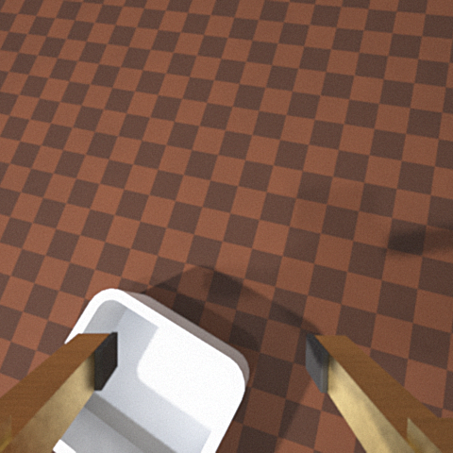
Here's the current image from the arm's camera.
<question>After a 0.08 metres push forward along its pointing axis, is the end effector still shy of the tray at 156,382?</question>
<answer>Yep.</answer>
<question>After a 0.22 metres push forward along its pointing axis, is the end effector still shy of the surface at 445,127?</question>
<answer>Nope.</answer>
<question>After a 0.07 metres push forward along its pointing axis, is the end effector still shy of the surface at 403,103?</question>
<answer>Yep.</answer>
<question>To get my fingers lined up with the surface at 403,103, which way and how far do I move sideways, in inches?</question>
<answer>Roughly 6 inches to the right.</answer>
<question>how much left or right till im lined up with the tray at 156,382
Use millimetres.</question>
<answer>Should be 41 millimetres to the left.</answer>
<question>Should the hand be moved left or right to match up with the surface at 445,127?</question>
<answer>Confirmed: right.</answer>
